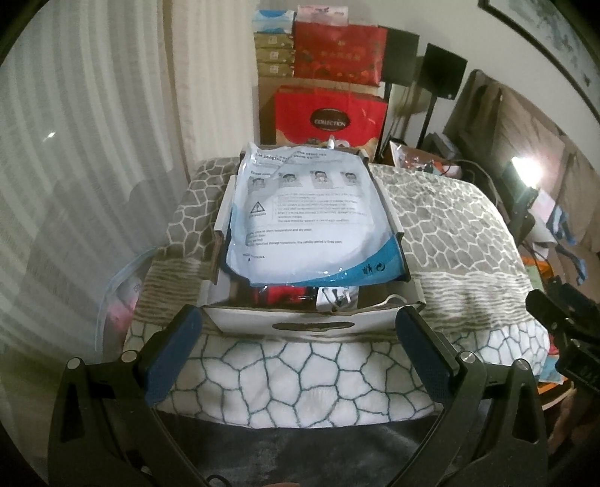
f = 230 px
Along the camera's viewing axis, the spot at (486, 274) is 26.0 centimetres out.
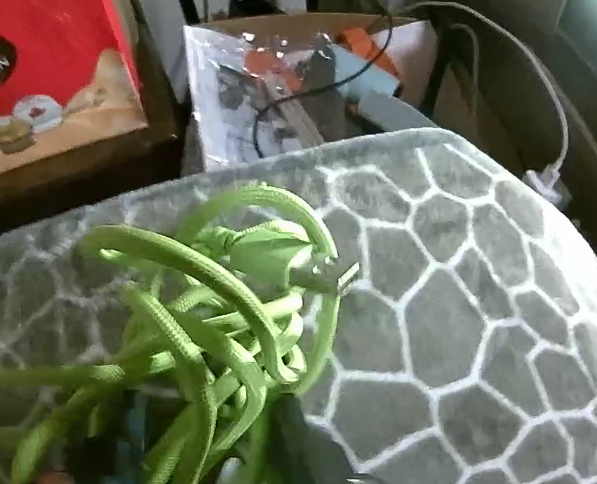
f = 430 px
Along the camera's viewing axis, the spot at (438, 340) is 14.6 centimetres out.
